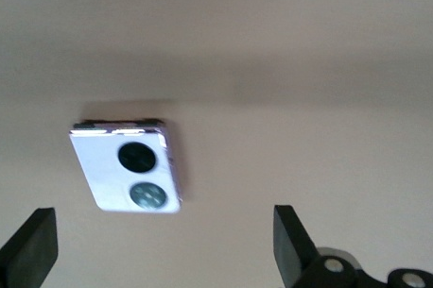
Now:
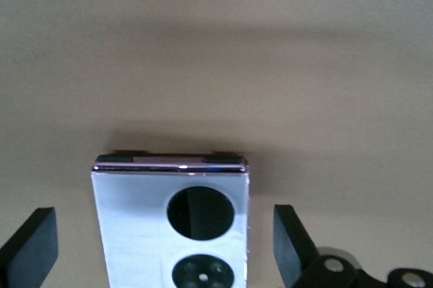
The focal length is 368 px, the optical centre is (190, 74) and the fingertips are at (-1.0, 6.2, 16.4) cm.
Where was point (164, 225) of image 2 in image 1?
[117, 165]
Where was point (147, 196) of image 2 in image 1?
[105, 148]
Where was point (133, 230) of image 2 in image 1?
[101, 168]
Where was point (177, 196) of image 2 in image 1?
[122, 147]
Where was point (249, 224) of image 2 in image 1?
[171, 163]
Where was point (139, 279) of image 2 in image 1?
[111, 198]
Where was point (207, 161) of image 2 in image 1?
[138, 126]
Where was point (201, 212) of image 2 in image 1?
[138, 156]
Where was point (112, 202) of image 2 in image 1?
[85, 152]
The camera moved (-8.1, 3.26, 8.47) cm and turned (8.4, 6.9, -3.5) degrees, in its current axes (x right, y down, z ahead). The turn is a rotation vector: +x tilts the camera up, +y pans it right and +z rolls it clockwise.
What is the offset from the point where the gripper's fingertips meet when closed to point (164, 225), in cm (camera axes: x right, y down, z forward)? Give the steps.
Match in image 1: (117, 165)
Lens distortion: small
Corrected for the turn = (117, 165) rotated by (-8.4, -6.9, 3.5) degrees = (57, 223)
Parallax in x = 57 - 164 = -107 px
Pixels from centre = 57 - 190 = -133 px
Depth = (focal length × move right - pixels from centre × move ahead) / parallax = (368 × (-8.1) - (-133) × 8.47) / (-107) = (-2980.8 - (-1126.51)) / (-107) = -1854.29 / (-107) = 17.3 cm
Right of the camera = (x - centre x) × depth / focal length = (164 - 190) × 17.3 / 368 = -1.2 cm
Down from the camera = (y - centre y) × depth / focal length = (225 - 74) × 17.3 / 368 = 7.1 cm
From the fingertips = (right, down, depth) - fingertips = (-1.2, 7.1, 17.3) - (-1.0, 6.2, 16.4) = (-0.2, 0.9, 0.9) cm
Between the fingers? maybe
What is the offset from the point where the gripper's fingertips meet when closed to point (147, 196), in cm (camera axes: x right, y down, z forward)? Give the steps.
Match in image 1: (105, 148)
Lens distortion: small
Corrected for the turn = (105, 148) rotated by (-8.4, -6.9, 3.5) degrees = (45, 203)
Parallax in x = 45 - 147 = -102 px
Pixels from centre = 45 - 190 = -145 px
Depth = (focal length × move right - pixels from centre × move ahead) / parallax = (368 × (-8.1) - (-145) × 8.47) / (-102) = (-2980.8 - (-1228.15)) / (-102) = -1752.65 / (-102) = 17.2 cm
Right of the camera = (x - centre x) × depth / focal length = (147 - 190) × 17.2 / 368 = -2.0 cm
Down from the camera = (y - centre y) × depth / focal length = (196 - 74) × 17.2 / 368 = 5.7 cm
From the fingertips = (right, down, depth) - fingertips = (-2.0, 5.7, 17.2) - (-1.0, 6.2, 16.4) = (-1.0, -0.5, 0.8) cm
Between the fingers? maybe
